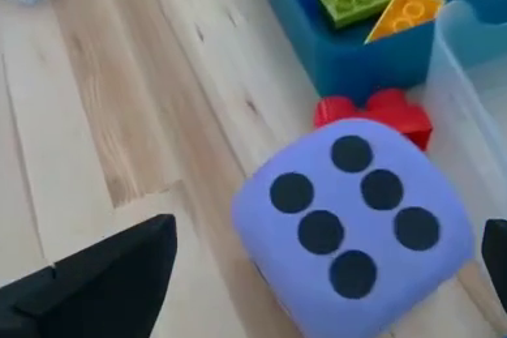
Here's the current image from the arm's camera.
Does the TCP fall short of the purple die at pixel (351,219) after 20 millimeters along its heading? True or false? true
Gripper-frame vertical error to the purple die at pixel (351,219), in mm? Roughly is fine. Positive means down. 20
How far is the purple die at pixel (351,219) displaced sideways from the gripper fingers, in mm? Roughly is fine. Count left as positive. -11
